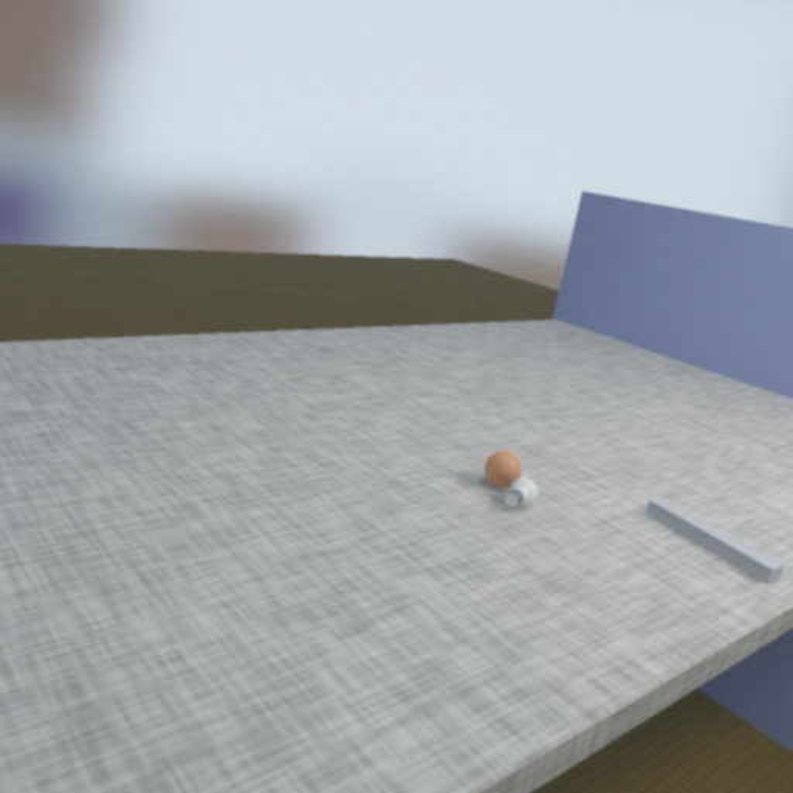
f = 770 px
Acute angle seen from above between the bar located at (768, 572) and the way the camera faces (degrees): 36
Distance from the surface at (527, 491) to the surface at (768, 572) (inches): 8
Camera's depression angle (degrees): 18
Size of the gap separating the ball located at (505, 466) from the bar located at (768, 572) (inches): 5
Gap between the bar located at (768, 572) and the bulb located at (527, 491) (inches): 5
